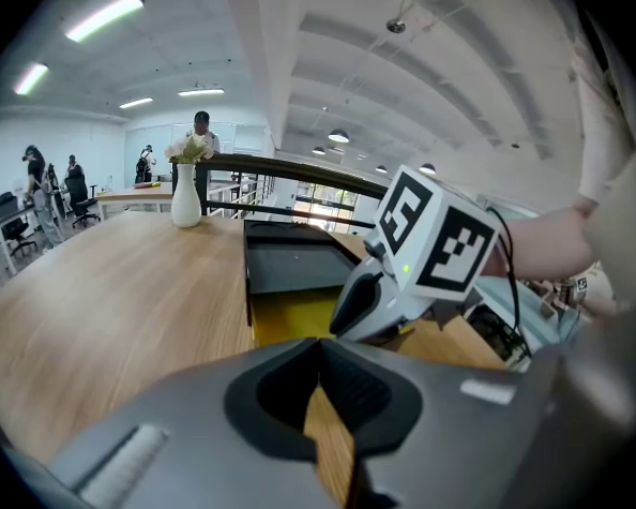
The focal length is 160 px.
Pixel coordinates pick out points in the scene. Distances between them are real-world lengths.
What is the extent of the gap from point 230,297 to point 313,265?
15.3cm

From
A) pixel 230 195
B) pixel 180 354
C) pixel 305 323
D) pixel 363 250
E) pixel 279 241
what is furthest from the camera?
pixel 230 195

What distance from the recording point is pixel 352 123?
430.7cm

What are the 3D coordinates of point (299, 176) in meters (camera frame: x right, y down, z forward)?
(-0.090, -0.383, 0.747)

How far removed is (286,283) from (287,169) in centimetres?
67.4

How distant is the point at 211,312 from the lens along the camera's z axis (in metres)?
0.21

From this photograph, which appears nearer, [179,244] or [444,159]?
[179,244]

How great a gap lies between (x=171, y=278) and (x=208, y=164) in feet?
2.12

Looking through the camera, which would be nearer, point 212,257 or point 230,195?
point 212,257

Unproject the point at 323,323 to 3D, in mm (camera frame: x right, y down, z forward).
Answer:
(9, 104, 234)

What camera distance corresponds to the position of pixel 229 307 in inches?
9.03

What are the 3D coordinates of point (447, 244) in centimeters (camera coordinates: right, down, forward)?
(8.5, -0.7, 9.1)

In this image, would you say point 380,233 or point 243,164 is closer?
point 380,233

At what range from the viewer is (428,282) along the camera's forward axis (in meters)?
0.10

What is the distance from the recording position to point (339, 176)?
791 millimetres

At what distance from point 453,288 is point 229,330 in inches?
9.91

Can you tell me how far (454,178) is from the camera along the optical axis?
421.8cm

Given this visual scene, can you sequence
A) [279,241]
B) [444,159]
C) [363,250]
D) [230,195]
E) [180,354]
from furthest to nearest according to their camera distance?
[444,159] > [230,195] > [363,250] > [279,241] > [180,354]

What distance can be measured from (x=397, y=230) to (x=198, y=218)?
1.998 ft

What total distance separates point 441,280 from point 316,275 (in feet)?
0.61

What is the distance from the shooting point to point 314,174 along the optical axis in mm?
754

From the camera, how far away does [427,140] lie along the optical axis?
14.260 ft

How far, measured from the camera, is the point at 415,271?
0.09 metres
